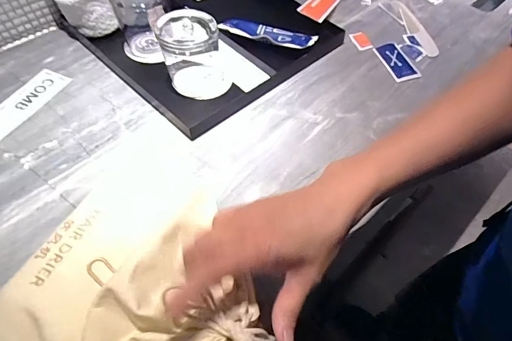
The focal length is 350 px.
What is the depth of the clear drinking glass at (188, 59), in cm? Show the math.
Edge pixels: (181, 9), (206, 100)
Physical span ~ 12.7 cm
Span in pixels = sqrt((206 - 181)**2 + (100 - 9)**2) = 94 px
Depth = focal length * physical span / span in pixels = 350 * 12.7 / 94 = 47.3 cm
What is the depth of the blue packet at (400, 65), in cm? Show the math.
Edge pixels: (381, 44), (410, 80)
Physical span ~ 7.4 cm
Span in pixels = sqrt((410 - 381)**2 + (80 - 44)**2) = 46 px
Depth = focal length * physical span / span in pixels = 350 * 7.4 / 46 = 56.3 cm
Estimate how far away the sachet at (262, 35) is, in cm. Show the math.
Edge pixels: (219, 23), (314, 44)
Physical span ~ 15.2 cm
Span in pixels = sqrt((314 - 219)**2 + (44 - 23)**2) = 97 px
Depth = focal length * physical span / span in pixels = 350 * 15.2 / 97 = 54.8 cm
